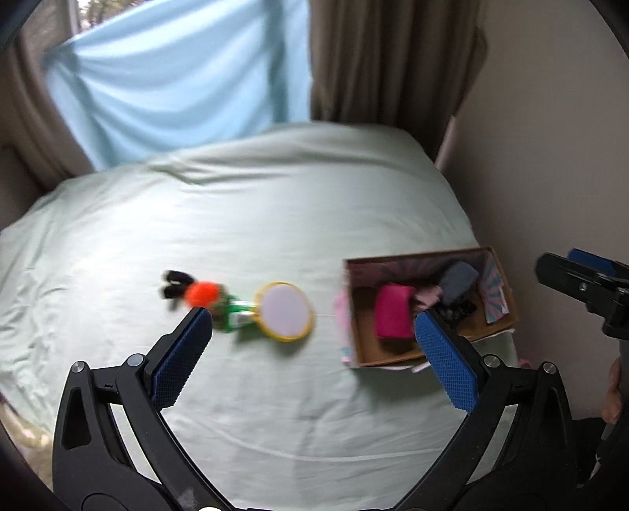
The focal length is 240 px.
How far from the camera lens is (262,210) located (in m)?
0.556

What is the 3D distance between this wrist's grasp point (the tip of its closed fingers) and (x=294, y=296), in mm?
283

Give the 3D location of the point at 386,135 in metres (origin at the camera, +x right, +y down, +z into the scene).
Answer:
(0.233, -0.352, 0.692)

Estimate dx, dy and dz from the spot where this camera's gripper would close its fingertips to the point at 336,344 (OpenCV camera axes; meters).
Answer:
(0.040, 0.134, 0.257)

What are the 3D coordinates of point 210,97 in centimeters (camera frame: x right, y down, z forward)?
(-39.0, -55.9, 72.7)

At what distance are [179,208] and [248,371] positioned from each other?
0.445 metres

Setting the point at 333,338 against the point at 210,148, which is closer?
the point at 333,338

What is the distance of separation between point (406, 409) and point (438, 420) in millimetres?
69

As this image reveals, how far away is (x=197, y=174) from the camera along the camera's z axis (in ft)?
2.008

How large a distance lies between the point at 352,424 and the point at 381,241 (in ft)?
1.203

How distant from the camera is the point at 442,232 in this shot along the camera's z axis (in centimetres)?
51.4

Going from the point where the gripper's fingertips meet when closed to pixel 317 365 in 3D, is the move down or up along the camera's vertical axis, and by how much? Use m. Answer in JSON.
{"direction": "down", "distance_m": 0.166}

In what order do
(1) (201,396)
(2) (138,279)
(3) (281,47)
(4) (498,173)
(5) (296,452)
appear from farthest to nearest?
(3) (281,47), (4) (498,173), (2) (138,279), (1) (201,396), (5) (296,452)

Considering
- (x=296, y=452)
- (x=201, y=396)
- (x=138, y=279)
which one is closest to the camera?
(x=296, y=452)

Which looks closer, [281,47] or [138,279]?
[138,279]

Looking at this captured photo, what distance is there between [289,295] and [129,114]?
3.221 feet

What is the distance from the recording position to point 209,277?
0.458 meters

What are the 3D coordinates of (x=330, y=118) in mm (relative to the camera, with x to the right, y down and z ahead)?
(55, -404, 691)

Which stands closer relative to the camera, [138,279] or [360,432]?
[360,432]

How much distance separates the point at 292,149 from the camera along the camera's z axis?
63.9 centimetres

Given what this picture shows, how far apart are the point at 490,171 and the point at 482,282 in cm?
38.5

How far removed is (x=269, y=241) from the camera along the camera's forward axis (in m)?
0.509

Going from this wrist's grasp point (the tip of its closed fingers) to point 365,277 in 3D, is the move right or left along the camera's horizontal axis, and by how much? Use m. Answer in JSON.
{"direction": "right", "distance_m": 0.089}

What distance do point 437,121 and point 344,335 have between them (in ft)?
2.536

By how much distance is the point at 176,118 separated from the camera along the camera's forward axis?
753mm

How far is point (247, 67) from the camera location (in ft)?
2.195

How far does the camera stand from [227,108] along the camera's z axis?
30.81 inches
